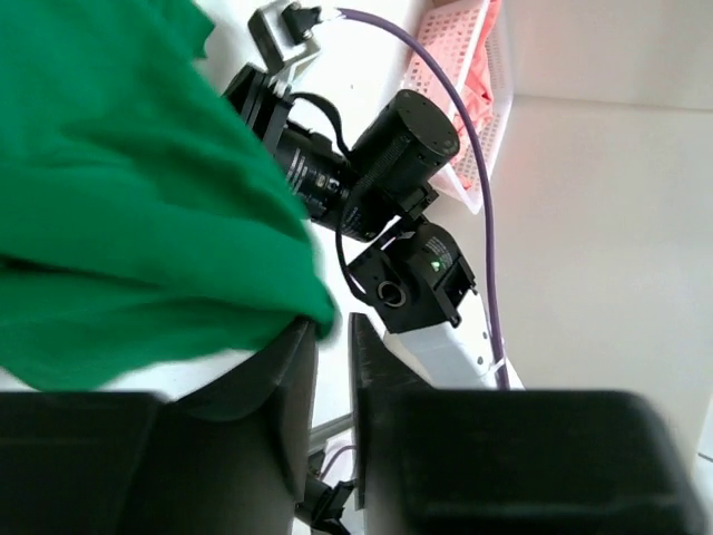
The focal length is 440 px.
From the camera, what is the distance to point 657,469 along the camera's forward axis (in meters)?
0.031

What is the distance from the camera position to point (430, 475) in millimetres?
30

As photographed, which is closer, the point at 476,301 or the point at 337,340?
the point at 476,301

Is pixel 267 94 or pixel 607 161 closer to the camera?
pixel 267 94

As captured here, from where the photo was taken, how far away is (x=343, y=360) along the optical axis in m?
0.737

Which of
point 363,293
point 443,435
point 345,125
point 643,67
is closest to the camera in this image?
point 443,435

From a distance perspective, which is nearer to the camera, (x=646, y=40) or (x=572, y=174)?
(x=646, y=40)

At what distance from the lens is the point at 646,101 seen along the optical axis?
29.72 inches

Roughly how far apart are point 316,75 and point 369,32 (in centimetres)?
12.0

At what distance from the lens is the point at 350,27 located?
0.492m

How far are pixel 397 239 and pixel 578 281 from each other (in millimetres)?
603

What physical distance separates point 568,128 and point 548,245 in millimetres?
226

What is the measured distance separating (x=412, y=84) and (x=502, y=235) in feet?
1.229

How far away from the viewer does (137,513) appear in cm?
3.4

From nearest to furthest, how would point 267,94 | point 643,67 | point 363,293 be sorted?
point 267,94 → point 363,293 → point 643,67

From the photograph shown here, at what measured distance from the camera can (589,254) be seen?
0.792 metres

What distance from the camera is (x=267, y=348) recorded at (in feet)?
0.351

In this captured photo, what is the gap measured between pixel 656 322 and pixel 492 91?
50.2 cm

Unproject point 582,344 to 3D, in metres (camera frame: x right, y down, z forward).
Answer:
(0.423, 0.132, 0.785)

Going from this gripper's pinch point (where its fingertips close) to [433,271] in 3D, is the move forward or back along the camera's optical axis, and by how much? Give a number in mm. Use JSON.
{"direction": "forward", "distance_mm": 173}

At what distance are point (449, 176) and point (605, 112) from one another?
0.396 metres

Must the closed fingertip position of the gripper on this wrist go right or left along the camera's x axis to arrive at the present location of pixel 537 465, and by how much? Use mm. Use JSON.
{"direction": "right", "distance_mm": 19}

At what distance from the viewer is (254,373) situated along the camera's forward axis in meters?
0.091

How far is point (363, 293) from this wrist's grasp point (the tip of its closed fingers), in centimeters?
20.2

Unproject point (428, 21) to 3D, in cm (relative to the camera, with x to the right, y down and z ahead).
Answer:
(11.7, -36.3, 63.0)

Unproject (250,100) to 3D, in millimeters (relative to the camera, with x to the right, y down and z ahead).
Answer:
(-65, -113, 289)

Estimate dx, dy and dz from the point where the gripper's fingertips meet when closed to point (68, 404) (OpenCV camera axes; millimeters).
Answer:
(-17, -6, -115)
